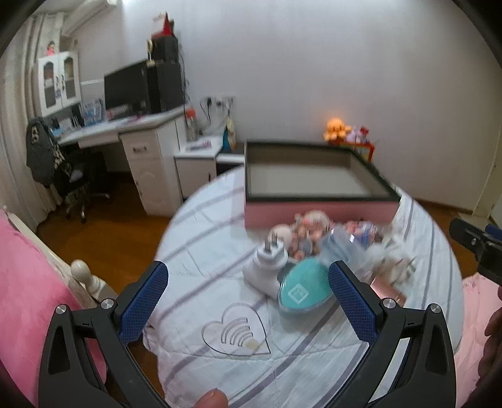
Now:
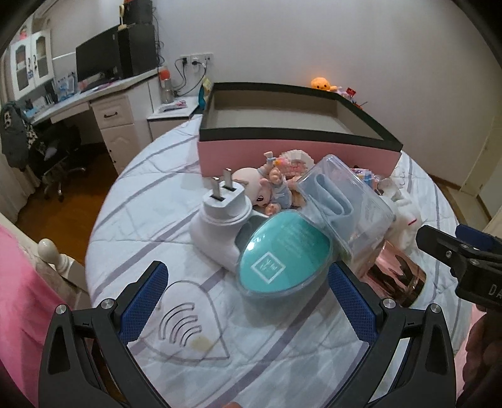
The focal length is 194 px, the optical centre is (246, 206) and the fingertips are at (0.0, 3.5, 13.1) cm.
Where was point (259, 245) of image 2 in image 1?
[292, 280]
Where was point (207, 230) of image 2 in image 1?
[258, 271]
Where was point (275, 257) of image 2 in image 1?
[302, 287]
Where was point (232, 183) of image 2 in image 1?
[276, 241]
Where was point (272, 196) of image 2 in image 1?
[298, 246]
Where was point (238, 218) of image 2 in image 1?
[279, 264]
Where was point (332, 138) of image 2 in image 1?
[343, 200]
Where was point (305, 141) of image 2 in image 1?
[323, 202]
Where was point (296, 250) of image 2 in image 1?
[315, 283]
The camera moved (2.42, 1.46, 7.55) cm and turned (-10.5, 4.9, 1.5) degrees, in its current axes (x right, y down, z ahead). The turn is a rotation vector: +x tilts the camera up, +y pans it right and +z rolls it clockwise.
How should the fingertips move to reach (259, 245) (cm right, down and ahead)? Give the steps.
In image 1: (292, 280)
Lens distortion: too large to triangulate
Estimated depth ≈ 12.2 cm
Right of the camera = (x - centre x) × depth / focal length = (259 - 246) × 12.2 / 194 = 0.8 cm
Down from the camera = (y - centre y) × depth / focal length = (245 - 206) × 12.2 / 194 = 2.5 cm
Offset = (right, down, depth) - fingertips = (0.8, 2.5, 12.2) - (0.0, 3.5, 13.1) = (0.8, -1.0, -0.9) cm
If I closed now, would that point be between the fingertips? maybe
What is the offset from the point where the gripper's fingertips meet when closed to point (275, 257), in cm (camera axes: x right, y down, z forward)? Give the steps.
In image 1: (302, 287)
Lens distortion: too large to triangulate
Estimated depth ≈ 11.7 cm
Right of the camera = (x - centre x) × depth / focal length = (275 - 246) × 11.7 / 194 = 1.7 cm
Down from the camera = (y - centre y) × depth / focal length = (257 - 206) × 11.7 / 194 = 3.1 cm
Offset = (right, down, depth) - fingertips = (1.7, 3.1, 11.7) - (0.0, 3.5, 13.1) = (1.7, -0.4, -1.4) cm
If I closed now, would that point be between the fingertips? yes
